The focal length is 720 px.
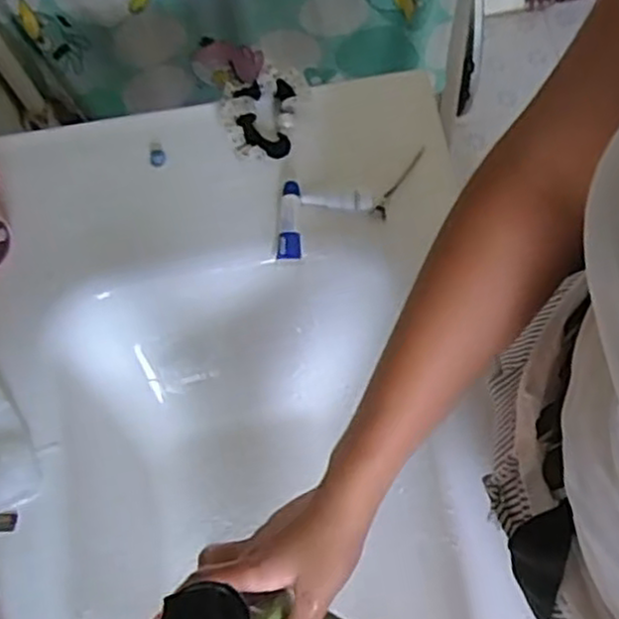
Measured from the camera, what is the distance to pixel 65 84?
3.173 feet

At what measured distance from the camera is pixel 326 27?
3.125 ft

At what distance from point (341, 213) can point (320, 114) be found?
0.102 metres

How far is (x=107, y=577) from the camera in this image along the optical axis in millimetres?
595

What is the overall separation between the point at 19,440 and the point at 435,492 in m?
0.325

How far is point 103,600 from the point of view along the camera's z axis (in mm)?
585

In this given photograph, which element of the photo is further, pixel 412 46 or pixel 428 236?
pixel 412 46

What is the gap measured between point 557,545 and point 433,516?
0.659ft

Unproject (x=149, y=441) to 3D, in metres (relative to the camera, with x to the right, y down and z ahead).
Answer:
(-0.144, 0.121, 0.658)

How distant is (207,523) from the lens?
653 millimetres

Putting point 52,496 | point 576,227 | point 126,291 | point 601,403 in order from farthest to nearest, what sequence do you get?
point 126,291
point 52,496
point 576,227
point 601,403

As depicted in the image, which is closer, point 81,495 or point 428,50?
point 81,495

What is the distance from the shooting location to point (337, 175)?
25.35 inches

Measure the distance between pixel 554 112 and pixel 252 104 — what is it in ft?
1.220

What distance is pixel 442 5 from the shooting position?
93.8cm

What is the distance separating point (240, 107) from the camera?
654 millimetres

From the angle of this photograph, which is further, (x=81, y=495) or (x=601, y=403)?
(x=81, y=495)

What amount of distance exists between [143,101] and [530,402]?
78.5 cm

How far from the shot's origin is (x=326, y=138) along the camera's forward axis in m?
0.652

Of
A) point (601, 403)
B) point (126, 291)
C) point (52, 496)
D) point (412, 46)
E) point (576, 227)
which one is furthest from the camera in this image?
point (412, 46)

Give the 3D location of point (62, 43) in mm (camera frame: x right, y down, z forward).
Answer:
(-289, -313, 916)

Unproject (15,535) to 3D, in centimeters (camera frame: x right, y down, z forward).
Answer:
(-21.7, 16.8, 54.2)

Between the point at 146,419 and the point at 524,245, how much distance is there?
16.00 inches
